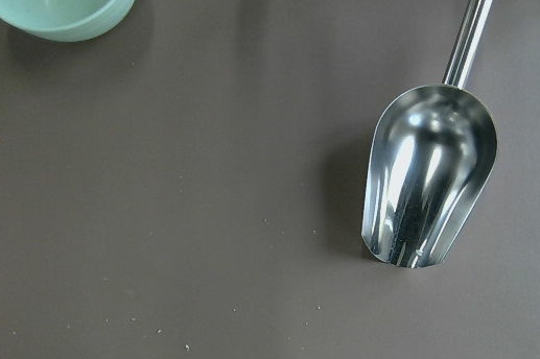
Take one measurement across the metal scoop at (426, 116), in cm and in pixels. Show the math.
Actual span ≈ 8.4 cm
Edges: (386, 109), (494, 130)
Span in the image = √((494 - 386)² + (130 - 109)²) = 110 px
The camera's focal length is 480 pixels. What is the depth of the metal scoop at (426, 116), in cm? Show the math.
Depth = focal length × actual span / span in the image = 480 × 8.4 / 110 = 36.7 cm
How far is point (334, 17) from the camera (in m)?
0.439
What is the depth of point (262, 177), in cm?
41.8
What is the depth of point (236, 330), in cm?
40.0
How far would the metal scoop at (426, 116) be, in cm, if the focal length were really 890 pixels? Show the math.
Depth = focal length × actual span / span in the image = 890 × 8.4 / 110 = 68.0 cm
